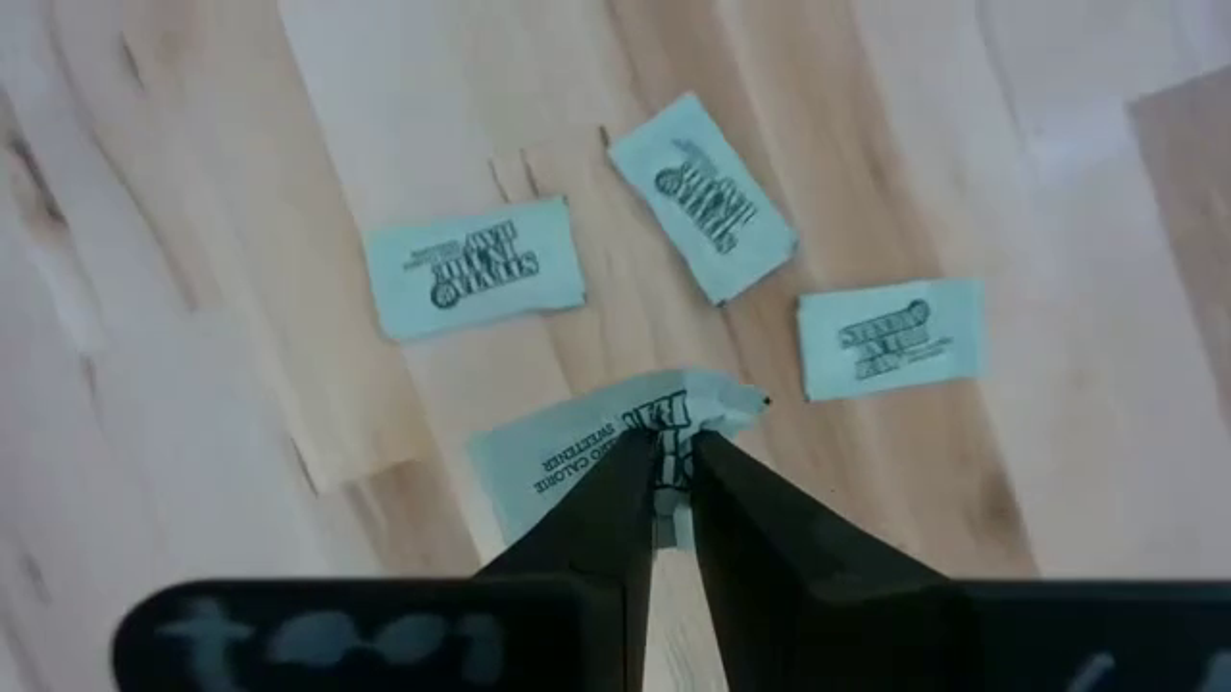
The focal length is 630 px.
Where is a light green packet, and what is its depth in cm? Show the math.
Location: (733, 237)
Edges: (650, 121), (761, 278)
Span in the image = √((761 - 650)² + (278 - 121)²) = 192 px
Actual span ≈ 6.1 cm
Distance = focal length × actual span / span in the image = 630 × 6.1 / 192 = 20.0 cm
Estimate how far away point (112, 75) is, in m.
0.18
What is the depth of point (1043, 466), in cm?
21.5
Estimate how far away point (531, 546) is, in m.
0.07
